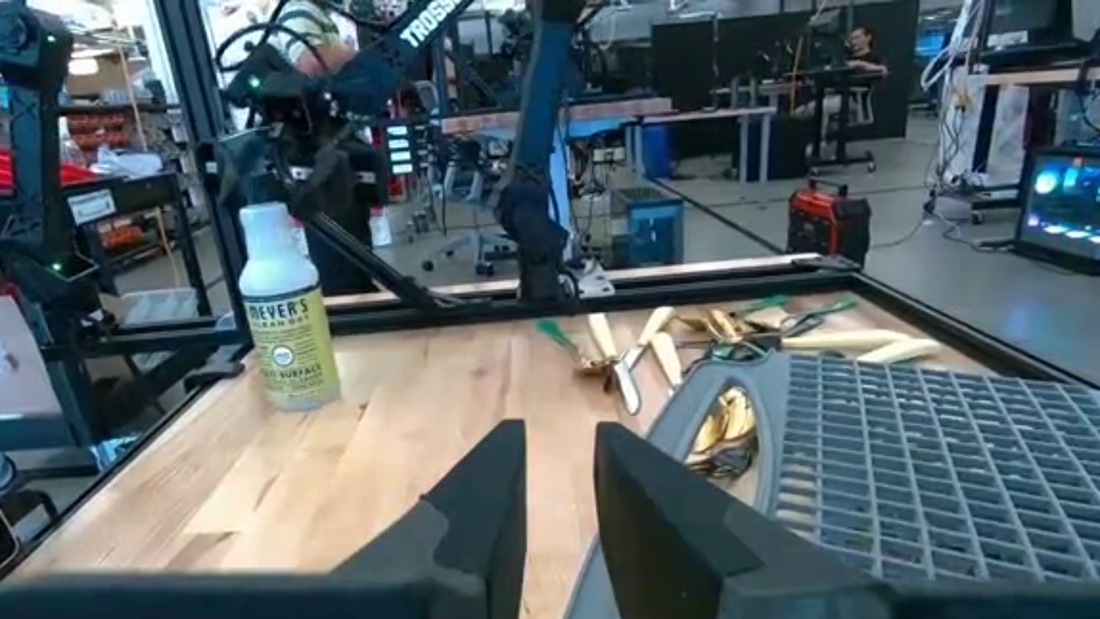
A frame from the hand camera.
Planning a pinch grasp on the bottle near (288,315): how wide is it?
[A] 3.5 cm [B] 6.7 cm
[B] 6.7 cm
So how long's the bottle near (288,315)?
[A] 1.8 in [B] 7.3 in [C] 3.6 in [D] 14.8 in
[B] 7.3 in
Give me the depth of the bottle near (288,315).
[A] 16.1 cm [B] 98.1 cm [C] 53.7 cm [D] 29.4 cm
[C] 53.7 cm
